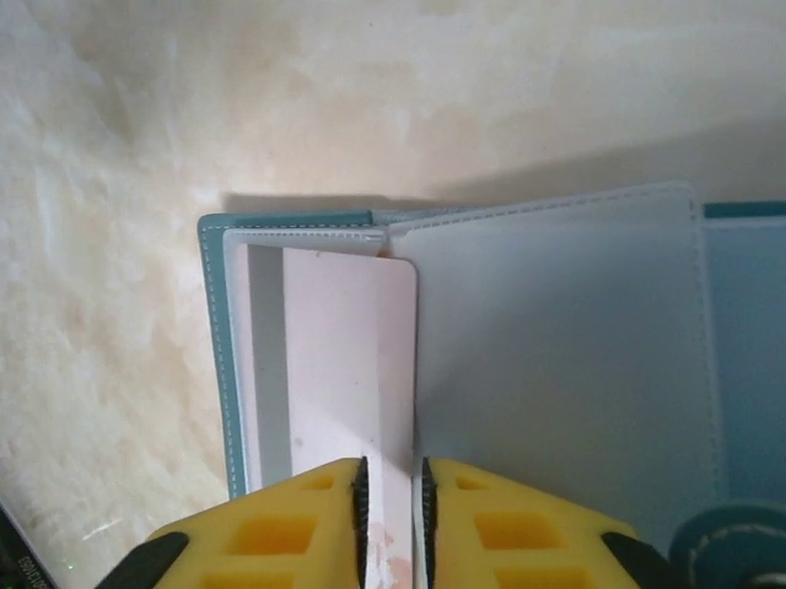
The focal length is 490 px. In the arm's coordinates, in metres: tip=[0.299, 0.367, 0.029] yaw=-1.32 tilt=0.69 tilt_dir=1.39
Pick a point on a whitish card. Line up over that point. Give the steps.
Whitish card: pixel (344, 356)
Spot straight below the gripper: (417, 466)
Offset right in the picture ≈ -0.020 m
Offset up in the picture ≈ 0.020 m
Picture right, in the arm's axes = (cos(yaw), sin(yaw)) = (cos(-1.32), sin(-1.32)) = (0.248, -0.969)
Picture up, in the arm's axes = (-sin(yaw), cos(yaw)) = (0.969, 0.248)
Move = offset right × picture right + offset up × picture up = -0.020 × (0.248, -0.969) + 0.020 × (0.969, 0.248) = (0.014, 0.024) m
Target = tip + move = (0.299, 0.367) + (0.014, 0.024) = (0.313, 0.391) m
Length of the move = √(0.014² + 0.024²) = 0.028 m
Lined up to begin with (within 0.02 m)? 0.028 ≥ 0.02, so no
